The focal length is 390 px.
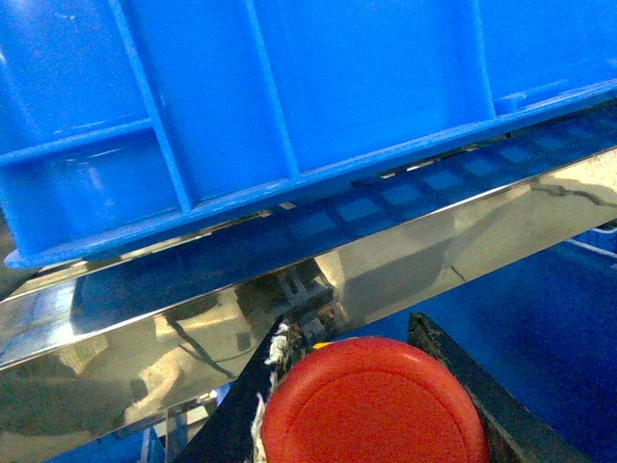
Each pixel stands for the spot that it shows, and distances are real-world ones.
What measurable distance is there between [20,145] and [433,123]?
11.0 cm

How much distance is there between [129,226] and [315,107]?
5.9 cm

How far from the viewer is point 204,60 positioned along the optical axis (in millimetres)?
95

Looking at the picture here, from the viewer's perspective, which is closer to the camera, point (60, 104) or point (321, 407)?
point (321, 407)

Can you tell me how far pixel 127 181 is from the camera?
0.102 meters

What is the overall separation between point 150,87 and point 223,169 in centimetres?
2.7

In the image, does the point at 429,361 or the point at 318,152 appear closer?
the point at 429,361

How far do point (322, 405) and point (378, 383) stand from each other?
0.035ft

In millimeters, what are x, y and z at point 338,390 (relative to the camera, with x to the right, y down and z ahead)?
(4, 27, 69)

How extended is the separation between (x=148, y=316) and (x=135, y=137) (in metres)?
0.049

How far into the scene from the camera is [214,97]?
9.8 centimetres

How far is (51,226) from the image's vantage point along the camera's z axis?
0.319ft

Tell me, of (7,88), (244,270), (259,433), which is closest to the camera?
(259,433)

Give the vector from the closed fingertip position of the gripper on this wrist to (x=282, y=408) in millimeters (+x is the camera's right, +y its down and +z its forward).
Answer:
(-15, 6, -35)

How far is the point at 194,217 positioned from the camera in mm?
86

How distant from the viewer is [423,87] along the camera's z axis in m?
0.116

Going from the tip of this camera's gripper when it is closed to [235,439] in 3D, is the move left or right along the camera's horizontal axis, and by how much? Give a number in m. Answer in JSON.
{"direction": "left", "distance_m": 0.022}

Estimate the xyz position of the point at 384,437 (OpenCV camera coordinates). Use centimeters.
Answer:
(1.1, 3.3, 6.6)

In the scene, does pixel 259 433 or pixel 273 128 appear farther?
pixel 273 128

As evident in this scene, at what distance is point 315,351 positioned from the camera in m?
0.074

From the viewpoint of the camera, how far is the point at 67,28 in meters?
0.089

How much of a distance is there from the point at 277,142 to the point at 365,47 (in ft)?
0.121

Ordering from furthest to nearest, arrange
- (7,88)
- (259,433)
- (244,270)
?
(244,270) > (7,88) > (259,433)

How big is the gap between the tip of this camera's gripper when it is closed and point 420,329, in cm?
1.8

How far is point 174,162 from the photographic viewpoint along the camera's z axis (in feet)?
0.296

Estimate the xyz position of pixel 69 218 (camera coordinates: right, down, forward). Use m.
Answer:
(-0.065, -0.006, 0.101)

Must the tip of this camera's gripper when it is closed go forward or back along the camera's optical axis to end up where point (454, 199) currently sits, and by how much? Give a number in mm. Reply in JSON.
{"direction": "forward", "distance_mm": 30}
